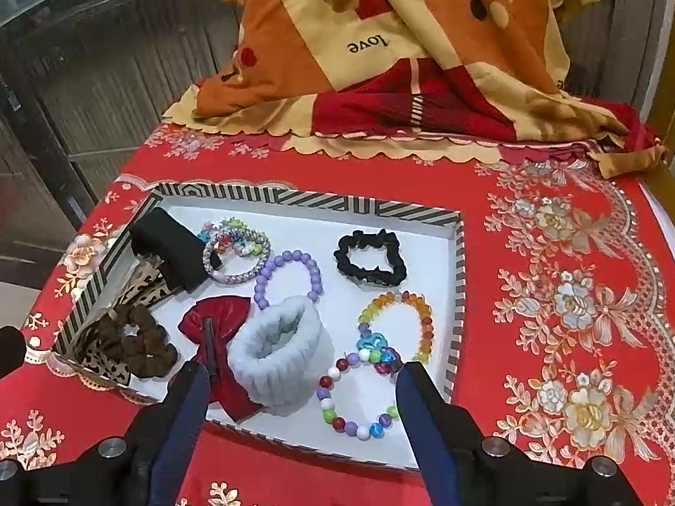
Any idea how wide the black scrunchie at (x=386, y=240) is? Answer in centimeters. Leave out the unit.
5.9
